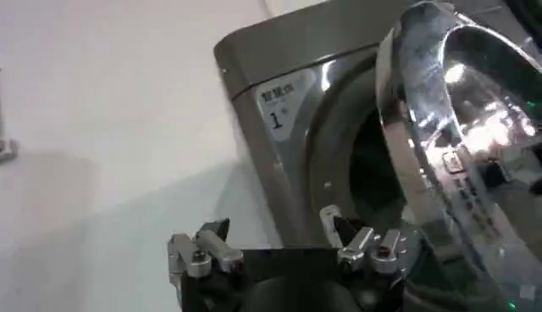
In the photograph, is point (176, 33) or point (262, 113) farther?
point (176, 33)

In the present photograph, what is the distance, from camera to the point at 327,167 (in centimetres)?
48.9

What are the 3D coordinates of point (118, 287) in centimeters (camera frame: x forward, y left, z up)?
(109.5, 60.3, -50.5)

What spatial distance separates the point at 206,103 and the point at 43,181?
0.78m

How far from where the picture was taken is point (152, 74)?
1.38 m

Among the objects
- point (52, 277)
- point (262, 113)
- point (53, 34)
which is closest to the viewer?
point (262, 113)

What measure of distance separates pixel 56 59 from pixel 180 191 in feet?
3.03

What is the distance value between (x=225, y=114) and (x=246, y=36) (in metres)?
0.80

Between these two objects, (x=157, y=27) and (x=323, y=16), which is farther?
(x=157, y=27)

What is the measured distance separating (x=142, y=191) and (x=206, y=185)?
27.3 centimetres

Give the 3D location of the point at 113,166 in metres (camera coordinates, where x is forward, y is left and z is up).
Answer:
(1.232, 0.703, -0.031)

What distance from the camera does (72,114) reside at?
1.29 m

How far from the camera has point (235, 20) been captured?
149.7 cm

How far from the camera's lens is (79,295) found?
3.545 ft

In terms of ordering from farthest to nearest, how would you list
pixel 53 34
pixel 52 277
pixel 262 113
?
pixel 53 34 → pixel 52 277 → pixel 262 113

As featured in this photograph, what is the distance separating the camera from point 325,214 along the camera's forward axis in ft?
1.52

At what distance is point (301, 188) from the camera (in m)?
0.48

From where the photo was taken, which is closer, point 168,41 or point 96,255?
point 96,255

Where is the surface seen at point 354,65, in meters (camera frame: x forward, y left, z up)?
(0.542, -0.160, 0.182)

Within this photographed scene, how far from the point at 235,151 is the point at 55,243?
0.83 metres

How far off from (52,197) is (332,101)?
4.161 feet

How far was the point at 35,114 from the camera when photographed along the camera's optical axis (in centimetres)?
127.9

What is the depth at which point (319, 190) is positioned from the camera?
481 mm
